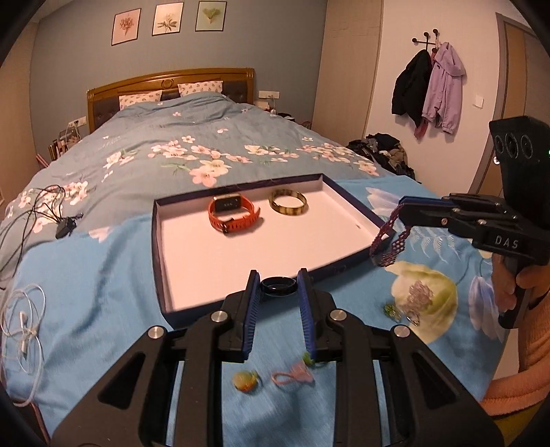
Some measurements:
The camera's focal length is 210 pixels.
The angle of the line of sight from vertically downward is 52°.
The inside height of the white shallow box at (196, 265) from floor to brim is 2.6 centimeters.
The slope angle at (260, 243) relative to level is 1°.
